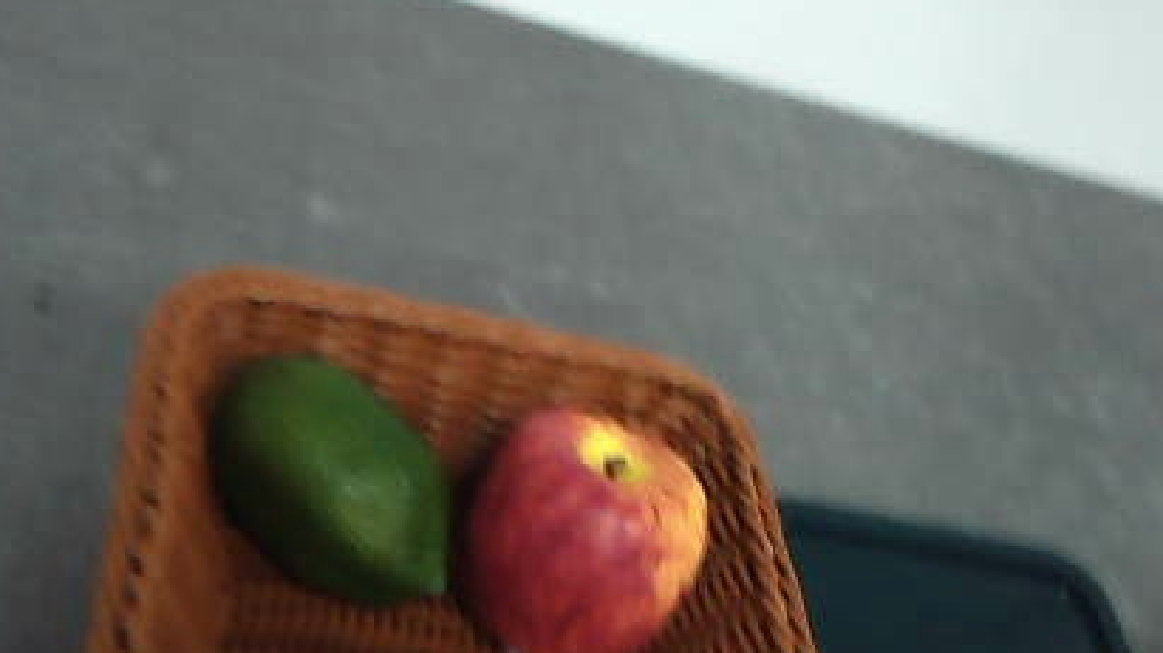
length (the green oval fruit near (329, 481))	84 mm
the green oval fruit near (329, 481) width estimate	55 mm
